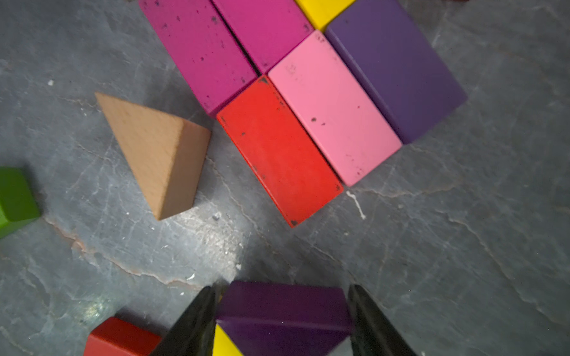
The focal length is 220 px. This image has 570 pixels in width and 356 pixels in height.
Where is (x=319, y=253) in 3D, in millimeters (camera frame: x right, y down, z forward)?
(18, 37, 113)

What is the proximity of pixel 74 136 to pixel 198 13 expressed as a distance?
0.095 meters

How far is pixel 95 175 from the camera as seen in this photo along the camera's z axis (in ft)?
0.392

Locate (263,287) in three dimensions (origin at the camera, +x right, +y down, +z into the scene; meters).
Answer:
(-0.011, 0.051, 0.109)

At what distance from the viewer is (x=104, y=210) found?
0.394ft

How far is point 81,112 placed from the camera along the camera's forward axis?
11.8 cm

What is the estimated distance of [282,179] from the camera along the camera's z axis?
98mm

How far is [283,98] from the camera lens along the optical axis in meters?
0.097

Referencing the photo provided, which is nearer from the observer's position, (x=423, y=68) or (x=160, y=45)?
(x=423, y=68)

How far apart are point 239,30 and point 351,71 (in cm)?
5.3

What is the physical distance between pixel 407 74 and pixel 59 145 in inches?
7.24

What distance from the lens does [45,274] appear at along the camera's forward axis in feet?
0.409

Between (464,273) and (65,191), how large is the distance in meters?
0.217

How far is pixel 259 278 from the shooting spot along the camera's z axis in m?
0.116

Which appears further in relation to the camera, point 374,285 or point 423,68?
point 374,285

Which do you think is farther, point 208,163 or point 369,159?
point 208,163

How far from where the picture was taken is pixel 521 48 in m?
0.102

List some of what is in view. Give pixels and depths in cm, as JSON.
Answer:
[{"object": "tan wedge", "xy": [156, 151], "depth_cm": 8.6}, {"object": "purple wedge", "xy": [280, 312], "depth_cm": 9.2}, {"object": "brick rectangle", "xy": [333, 108], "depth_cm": 9.4}]
